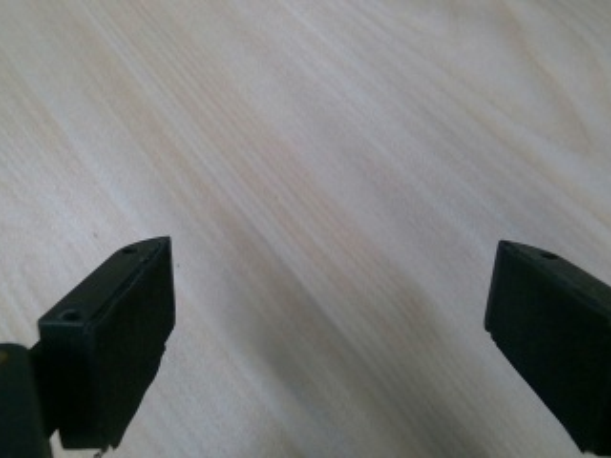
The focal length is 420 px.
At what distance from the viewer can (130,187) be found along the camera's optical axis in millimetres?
142

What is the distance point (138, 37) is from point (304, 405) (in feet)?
0.468

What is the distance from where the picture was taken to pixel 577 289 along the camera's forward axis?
72mm

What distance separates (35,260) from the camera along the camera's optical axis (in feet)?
0.453

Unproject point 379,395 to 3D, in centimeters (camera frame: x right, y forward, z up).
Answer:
(2.2, 12.7, -5.1)

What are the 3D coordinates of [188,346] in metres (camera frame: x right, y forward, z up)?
(-0.038, 0.132, -0.038)

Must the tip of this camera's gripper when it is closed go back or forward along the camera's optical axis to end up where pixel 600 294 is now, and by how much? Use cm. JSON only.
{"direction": "back", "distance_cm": 4.2}

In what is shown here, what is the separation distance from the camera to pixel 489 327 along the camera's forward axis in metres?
0.097

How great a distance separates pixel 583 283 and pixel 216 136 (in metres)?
0.114

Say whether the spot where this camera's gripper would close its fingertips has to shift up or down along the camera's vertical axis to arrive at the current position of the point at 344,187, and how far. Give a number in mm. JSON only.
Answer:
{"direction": "up", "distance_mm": 20}

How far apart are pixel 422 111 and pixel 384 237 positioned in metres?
0.045

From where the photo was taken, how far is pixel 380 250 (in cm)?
13.4

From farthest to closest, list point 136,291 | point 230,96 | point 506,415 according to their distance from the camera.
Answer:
point 230,96 → point 506,415 → point 136,291

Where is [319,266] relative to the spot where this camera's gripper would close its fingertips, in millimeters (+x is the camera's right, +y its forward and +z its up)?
(0, 21, -6)

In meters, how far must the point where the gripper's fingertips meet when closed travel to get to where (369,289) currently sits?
0.028

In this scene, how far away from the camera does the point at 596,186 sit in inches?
5.28

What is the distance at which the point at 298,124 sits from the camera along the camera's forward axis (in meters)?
0.143

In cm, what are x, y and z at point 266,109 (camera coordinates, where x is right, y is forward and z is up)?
(-1.4, 14.4, 4.2)

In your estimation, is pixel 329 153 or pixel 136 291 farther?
pixel 329 153

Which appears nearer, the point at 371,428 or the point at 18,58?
the point at 371,428

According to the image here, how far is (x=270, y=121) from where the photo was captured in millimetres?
144

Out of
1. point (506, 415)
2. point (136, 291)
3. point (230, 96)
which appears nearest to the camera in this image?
point (136, 291)

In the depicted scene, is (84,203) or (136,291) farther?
(84,203)

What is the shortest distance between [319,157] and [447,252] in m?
0.052

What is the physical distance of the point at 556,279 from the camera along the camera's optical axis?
76 millimetres

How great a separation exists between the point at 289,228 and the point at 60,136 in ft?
0.296
